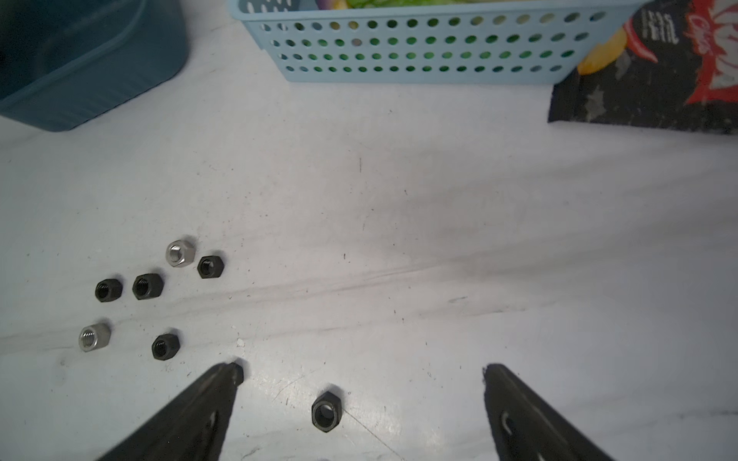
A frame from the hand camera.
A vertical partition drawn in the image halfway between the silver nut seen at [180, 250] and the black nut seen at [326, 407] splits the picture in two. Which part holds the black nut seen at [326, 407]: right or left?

Right.

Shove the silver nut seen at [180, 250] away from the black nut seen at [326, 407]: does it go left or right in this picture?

Left.

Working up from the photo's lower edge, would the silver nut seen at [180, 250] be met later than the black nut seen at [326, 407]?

Yes.

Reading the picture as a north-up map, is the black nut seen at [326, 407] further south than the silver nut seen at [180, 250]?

Yes.

